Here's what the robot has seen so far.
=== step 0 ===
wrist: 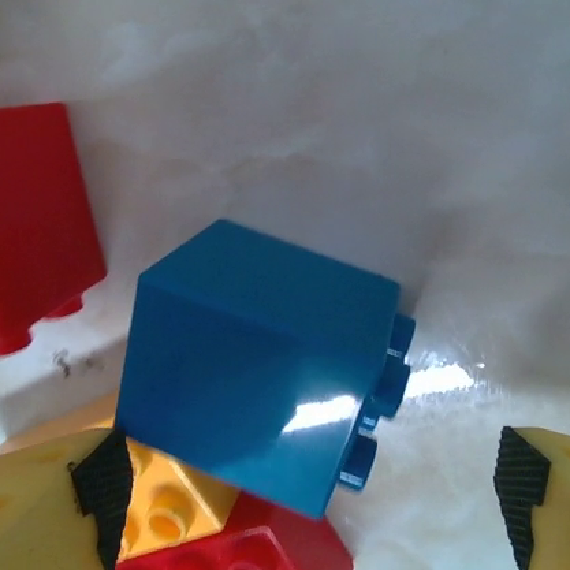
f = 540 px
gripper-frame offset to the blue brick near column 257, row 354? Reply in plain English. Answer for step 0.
9 millimetres to the left, 22 millimetres up and 1 millimetre back in the gripper frame.
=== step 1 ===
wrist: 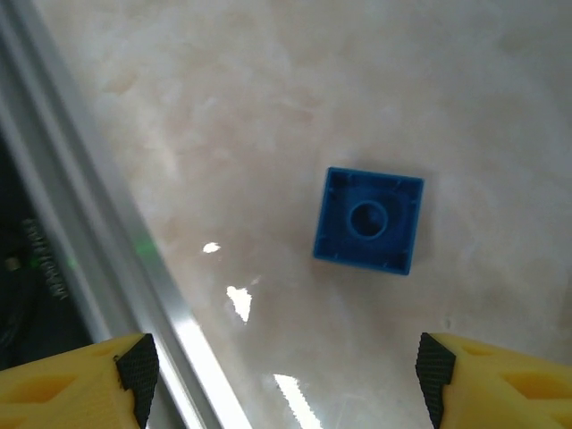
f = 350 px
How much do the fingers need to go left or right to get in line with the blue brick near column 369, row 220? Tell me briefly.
28 millimetres to the right, approximately.
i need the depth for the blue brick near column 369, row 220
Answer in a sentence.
The depth is 120 millimetres.
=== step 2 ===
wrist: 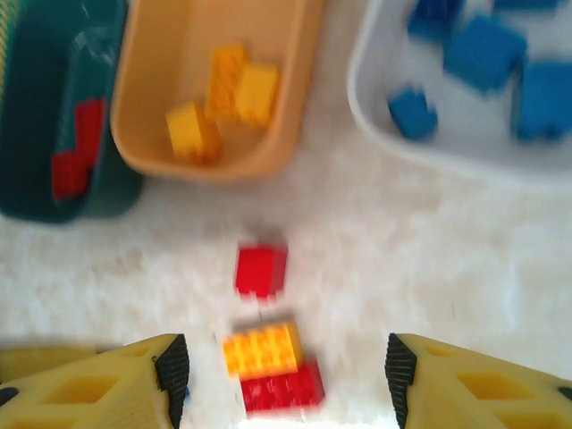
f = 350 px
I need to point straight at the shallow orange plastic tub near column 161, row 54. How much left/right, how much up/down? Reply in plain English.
118 millimetres to the left and 69 millimetres up, then it's aligned.
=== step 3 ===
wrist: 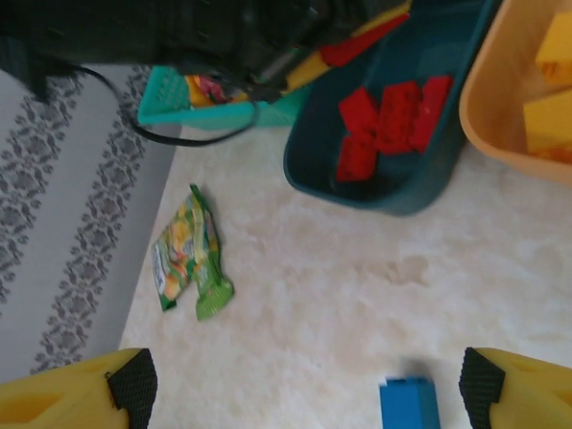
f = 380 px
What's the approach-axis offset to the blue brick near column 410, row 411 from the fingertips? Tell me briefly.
Roughly 114 millimetres ahead of the tips.
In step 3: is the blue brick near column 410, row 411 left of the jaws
no
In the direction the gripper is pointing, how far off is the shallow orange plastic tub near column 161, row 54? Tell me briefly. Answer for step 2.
300 millimetres or so.
